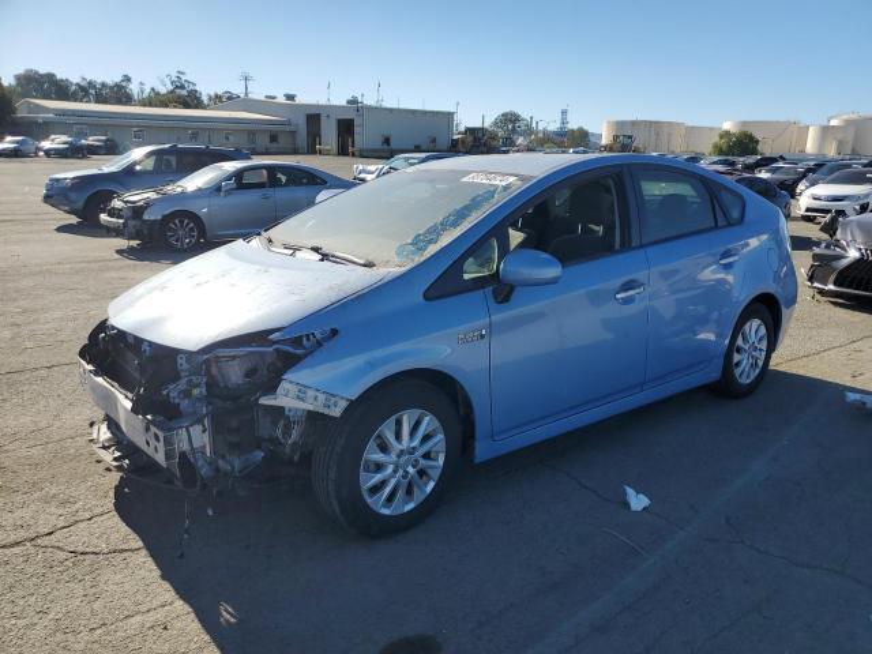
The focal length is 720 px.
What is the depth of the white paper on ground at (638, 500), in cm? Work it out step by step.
Edge pixels: (623, 489), (650, 503)
True size ≈ 16.7 cm
Size in the image = √((650 - 623)² + (503 - 489)²) = 30 px
Depth = focal length × true size / size in the image = 720 × 16.7 / 30 = 400.8 cm
